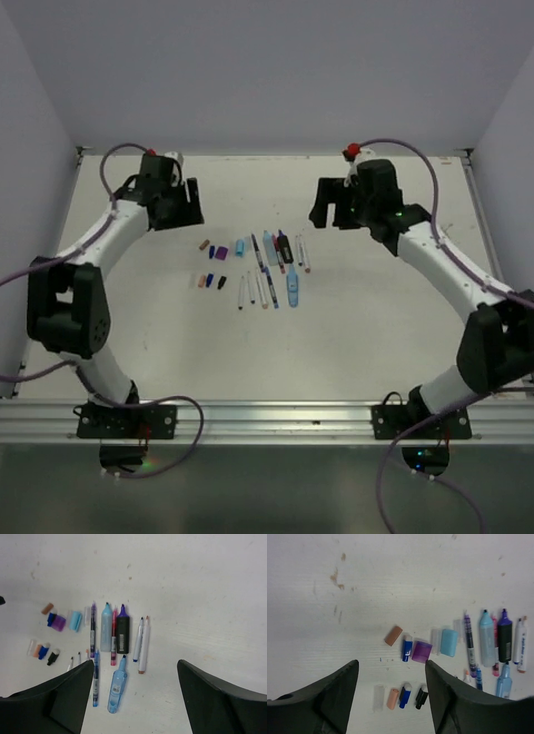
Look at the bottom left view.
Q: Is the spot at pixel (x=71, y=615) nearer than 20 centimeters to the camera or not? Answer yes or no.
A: No.
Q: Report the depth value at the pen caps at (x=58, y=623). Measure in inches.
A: 14 inches.
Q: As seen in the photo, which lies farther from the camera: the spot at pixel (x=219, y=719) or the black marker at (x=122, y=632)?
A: The black marker at (x=122, y=632).
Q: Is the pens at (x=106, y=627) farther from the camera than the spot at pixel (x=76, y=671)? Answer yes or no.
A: Yes.
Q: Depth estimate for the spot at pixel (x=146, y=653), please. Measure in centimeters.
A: 32 centimeters.
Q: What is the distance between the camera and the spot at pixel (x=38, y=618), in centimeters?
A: 40 centimeters.
